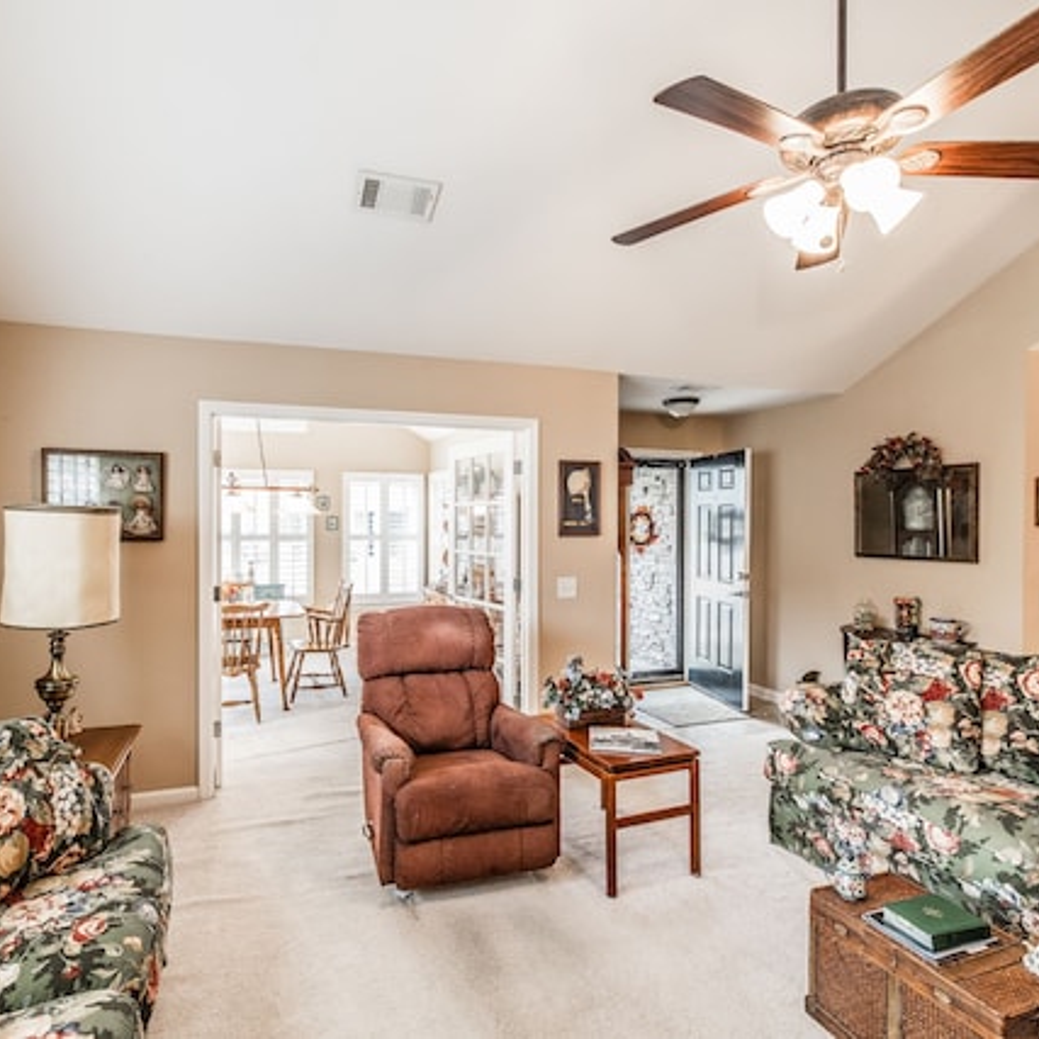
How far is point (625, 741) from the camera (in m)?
2.802
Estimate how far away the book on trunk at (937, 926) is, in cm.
162.2
